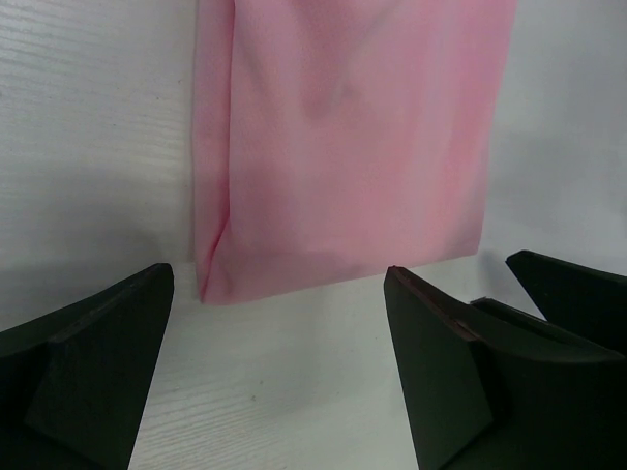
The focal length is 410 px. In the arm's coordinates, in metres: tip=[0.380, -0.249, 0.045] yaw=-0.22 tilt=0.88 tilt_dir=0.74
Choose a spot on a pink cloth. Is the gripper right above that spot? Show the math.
Pink cloth: pixel (348, 86)
Going straight down, the gripper lands at: (269, 270)
Error right in the picture ≈ 0.032 m
Error up in the picture ≈ 0.069 m
Picture right, in the arm's axes = (cos(yaw), sin(yaw)) = (cos(-0.22), sin(-0.22)) = (0.976, -0.218)
Picture up, in the arm's axes = (-sin(yaw), cos(yaw)) = (0.218, 0.976)
Move = error right · picture right + error up · picture up = 0.032 · (0.976, -0.218) + 0.069 · (0.218, 0.976) = (0.046, 0.060) m
Goal = tip + move = (0.380, -0.249) + (0.046, 0.060) = (0.426, -0.189) m
Length of the move = √(0.046² + 0.060²) = 0.076 m
Lined up (within 0.02 m)? 0.076 ≥ 0.02, so no
